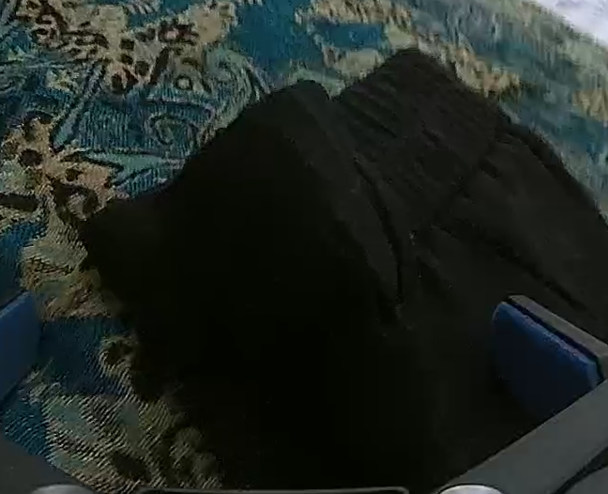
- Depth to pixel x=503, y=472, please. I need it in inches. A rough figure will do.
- Maybe 3 inches.
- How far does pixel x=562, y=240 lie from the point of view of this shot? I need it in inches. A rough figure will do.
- Around 8 inches.
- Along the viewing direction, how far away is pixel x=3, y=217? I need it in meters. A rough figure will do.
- Approximately 0.16 meters.
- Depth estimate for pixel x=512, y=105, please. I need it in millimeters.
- Looks like 336 millimeters.
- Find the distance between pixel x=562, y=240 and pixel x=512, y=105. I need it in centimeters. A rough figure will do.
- Looks like 14 centimeters.
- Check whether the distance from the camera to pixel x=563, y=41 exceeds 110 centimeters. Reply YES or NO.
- NO
